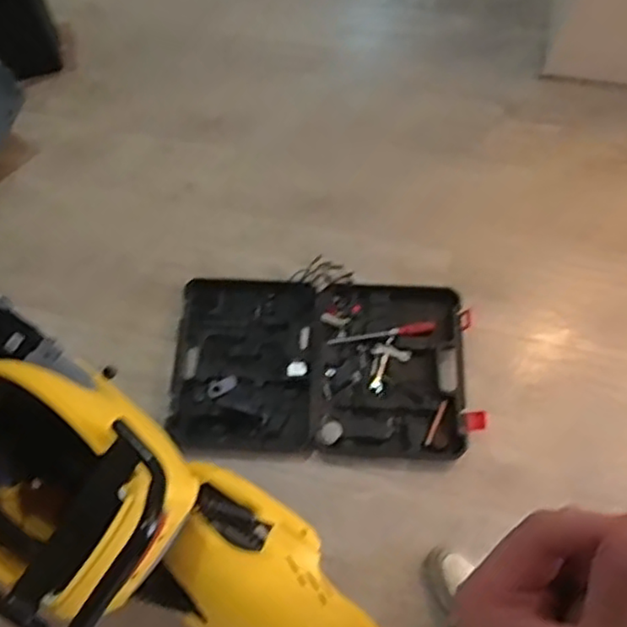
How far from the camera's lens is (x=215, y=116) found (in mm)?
1770

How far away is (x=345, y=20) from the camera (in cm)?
199.0

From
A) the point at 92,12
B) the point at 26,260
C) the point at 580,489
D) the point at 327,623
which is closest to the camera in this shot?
the point at 327,623

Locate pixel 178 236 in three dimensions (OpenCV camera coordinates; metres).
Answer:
(-0.351, -0.199, 1.709)

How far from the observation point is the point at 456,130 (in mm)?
1906

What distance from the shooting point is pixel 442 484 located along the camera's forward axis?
145.9cm

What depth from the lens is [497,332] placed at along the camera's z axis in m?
1.63

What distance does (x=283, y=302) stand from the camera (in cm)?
162.0

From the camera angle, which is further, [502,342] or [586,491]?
[502,342]

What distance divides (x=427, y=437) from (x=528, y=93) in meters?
1.08

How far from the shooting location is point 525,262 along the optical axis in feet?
5.73

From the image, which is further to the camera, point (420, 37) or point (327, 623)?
point (420, 37)

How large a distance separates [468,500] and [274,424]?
17.61 inches

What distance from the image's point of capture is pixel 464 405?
1517 millimetres

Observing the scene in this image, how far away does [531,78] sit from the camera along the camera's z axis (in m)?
1.99

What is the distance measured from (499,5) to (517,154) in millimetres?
457

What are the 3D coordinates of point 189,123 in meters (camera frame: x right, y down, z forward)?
(-0.329, -0.500, 1.753)

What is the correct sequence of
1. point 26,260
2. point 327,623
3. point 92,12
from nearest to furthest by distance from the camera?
point 327,623, point 26,260, point 92,12

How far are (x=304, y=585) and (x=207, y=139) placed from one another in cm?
117.1

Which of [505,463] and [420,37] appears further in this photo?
[420,37]

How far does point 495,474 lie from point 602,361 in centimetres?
40.1

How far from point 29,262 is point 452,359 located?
41.55 inches

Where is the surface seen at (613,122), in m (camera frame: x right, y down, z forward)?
(0.838, -0.533, 1.971)
